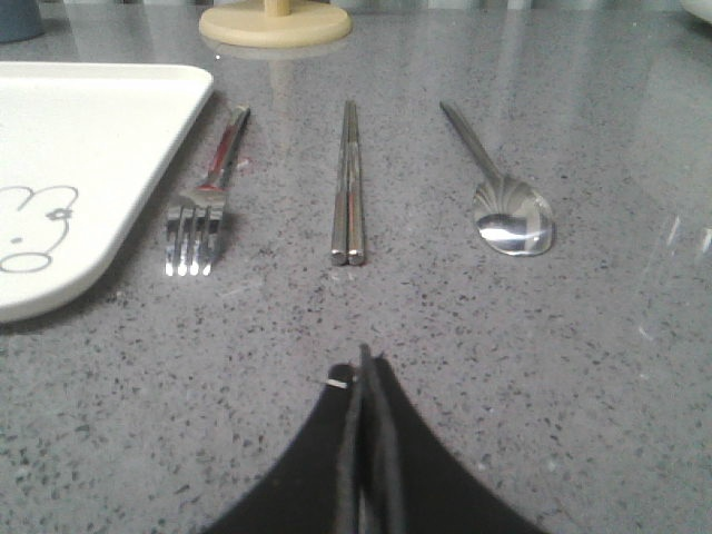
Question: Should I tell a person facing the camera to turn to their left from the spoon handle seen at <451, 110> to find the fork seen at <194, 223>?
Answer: no

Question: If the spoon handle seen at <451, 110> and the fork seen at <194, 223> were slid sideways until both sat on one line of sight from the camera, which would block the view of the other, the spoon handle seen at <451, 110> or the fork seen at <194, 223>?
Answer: the fork

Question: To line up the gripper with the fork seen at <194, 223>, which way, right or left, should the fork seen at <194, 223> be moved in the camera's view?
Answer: right

